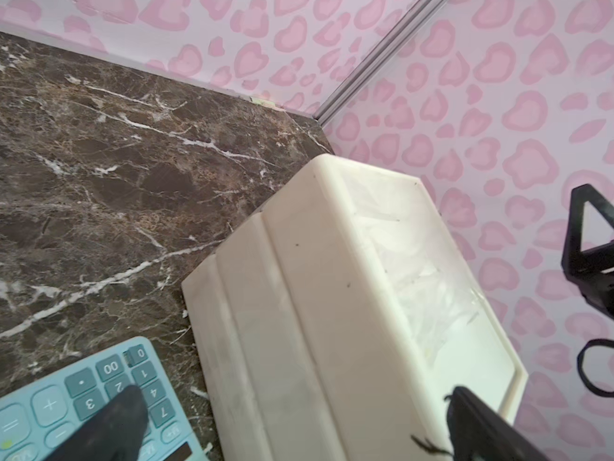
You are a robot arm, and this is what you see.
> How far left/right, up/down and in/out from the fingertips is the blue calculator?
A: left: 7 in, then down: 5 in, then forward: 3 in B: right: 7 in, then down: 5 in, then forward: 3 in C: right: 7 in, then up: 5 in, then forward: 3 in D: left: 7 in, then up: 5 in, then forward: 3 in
A
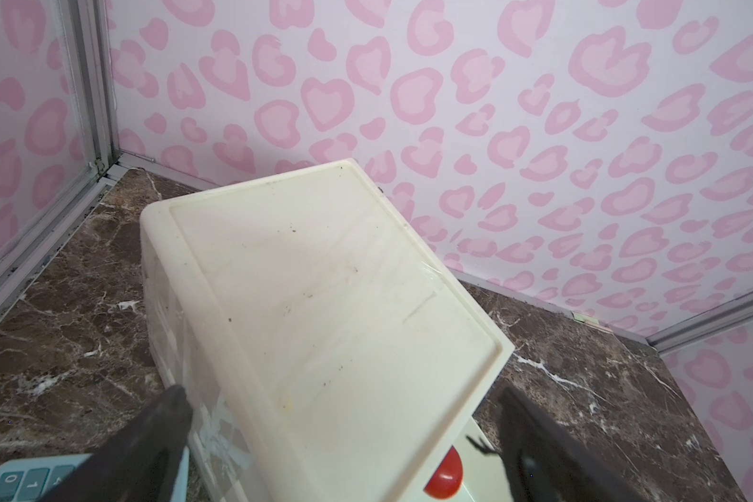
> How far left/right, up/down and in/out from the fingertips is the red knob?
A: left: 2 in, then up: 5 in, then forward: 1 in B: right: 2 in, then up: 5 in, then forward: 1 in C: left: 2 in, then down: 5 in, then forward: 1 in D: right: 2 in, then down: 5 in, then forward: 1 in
D
